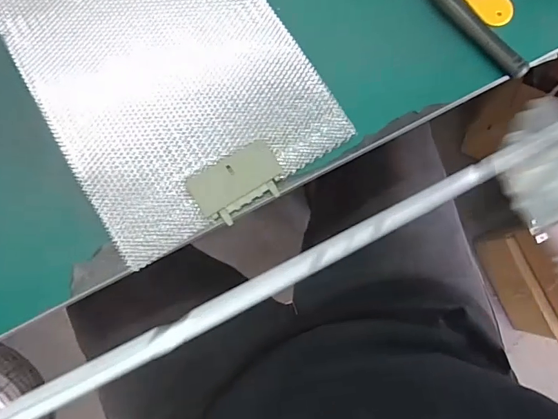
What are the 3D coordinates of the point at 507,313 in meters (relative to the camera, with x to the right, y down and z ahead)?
(0.570, 0.257, 1.086)

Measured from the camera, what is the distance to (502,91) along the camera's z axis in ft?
3.014

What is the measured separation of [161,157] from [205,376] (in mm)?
265

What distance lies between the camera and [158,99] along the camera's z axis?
44.5cm

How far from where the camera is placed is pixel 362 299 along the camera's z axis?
0.558 metres

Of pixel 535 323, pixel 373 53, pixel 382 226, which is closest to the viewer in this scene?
pixel 382 226

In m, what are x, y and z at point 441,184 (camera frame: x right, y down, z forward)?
(0.122, -0.019, 0.321)

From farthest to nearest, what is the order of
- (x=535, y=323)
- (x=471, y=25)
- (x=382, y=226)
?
(x=535, y=323) > (x=471, y=25) > (x=382, y=226)

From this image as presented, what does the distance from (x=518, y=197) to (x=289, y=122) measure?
0.226 m

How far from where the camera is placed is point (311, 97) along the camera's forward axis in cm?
43.2

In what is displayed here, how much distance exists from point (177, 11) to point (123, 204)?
0.211m

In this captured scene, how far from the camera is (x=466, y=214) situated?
3.753ft

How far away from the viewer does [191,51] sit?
45.1cm

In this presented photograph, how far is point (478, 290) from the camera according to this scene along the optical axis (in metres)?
0.564

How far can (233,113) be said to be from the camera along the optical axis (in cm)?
43.6

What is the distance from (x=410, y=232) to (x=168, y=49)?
36.2 cm

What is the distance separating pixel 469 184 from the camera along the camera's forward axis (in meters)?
0.325

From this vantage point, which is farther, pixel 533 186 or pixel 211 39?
pixel 211 39

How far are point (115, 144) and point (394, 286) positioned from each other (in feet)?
1.192

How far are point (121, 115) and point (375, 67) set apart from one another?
11.69 inches

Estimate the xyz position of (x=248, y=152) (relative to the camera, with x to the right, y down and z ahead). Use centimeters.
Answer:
(-3.0, -5.7, 42.4)

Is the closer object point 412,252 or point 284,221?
point 412,252

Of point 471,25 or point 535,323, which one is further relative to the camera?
point 535,323
